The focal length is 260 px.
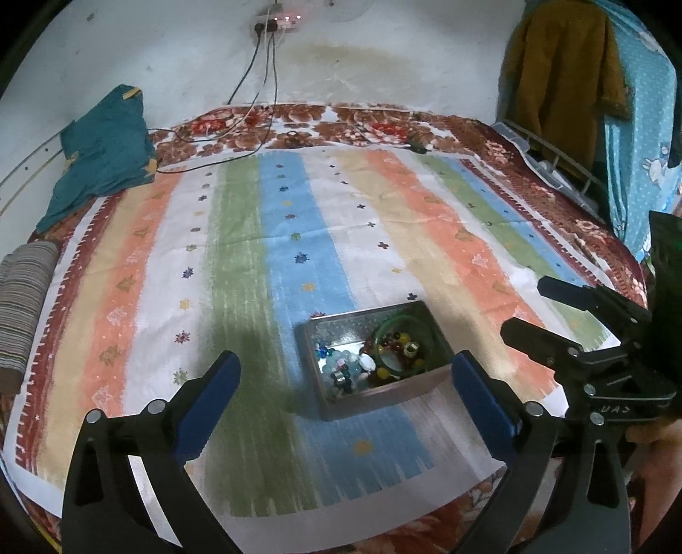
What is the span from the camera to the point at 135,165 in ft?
1.80

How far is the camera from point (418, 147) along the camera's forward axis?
0.84 metres

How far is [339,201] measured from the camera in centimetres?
53.4

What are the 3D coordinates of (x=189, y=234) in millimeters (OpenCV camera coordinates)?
(-289, -88, 422)

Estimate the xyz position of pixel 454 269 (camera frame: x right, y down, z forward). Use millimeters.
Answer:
(193, -22, 438)

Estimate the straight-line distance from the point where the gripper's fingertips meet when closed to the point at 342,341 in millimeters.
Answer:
189

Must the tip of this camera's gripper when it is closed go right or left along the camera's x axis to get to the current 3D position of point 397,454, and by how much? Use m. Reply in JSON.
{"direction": "right", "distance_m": 0.053}

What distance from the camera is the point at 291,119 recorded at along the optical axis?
2.735 ft

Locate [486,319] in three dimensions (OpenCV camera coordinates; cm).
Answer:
(22.3, 6.0, 36.8)

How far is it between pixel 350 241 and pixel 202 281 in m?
0.25

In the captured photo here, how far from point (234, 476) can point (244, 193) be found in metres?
0.53

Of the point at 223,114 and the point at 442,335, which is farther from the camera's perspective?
the point at 223,114

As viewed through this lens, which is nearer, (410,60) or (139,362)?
(139,362)

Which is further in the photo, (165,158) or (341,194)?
(165,158)

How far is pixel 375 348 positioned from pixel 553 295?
0.681 ft

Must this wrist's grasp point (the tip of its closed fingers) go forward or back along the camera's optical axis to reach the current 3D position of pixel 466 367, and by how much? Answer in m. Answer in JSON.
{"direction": "back", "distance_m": 0.035}

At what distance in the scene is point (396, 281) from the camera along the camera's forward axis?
40.1cm

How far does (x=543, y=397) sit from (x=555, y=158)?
1.15 meters

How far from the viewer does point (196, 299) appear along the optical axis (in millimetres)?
333

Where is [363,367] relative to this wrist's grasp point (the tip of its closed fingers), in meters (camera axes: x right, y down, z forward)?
(0.021, 0.064, 0.157)

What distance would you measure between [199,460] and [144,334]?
0.19m

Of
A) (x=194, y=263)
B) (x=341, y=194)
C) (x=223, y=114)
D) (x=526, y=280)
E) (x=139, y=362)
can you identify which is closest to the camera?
(x=139, y=362)

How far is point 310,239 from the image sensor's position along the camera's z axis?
448 millimetres

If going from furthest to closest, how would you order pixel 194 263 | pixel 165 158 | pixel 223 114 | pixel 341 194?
pixel 223 114, pixel 165 158, pixel 341 194, pixel 194 263

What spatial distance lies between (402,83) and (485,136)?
0.46 meters

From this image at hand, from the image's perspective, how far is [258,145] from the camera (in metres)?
0.72

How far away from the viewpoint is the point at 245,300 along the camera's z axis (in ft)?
1.13
